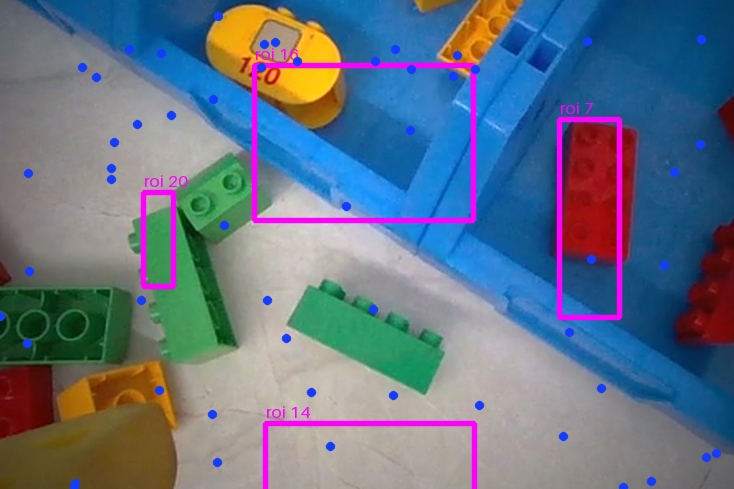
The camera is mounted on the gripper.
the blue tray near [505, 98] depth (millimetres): 211
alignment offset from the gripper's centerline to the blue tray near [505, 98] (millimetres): right: 14 and up: 7
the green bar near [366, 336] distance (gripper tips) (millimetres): 179
